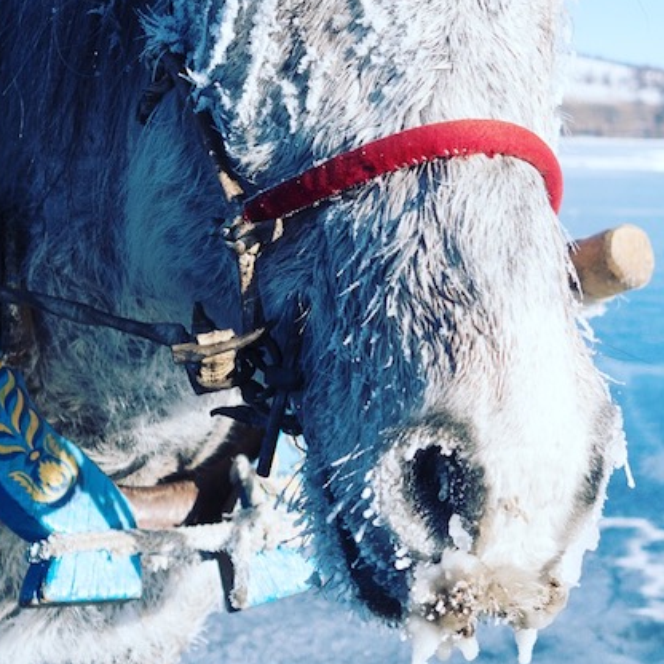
Input: What distance separates the red harness strap from the camera? Tell me briefly.
Output: From the viewpoint of this photo, the red harness strap is 34.7 in away.
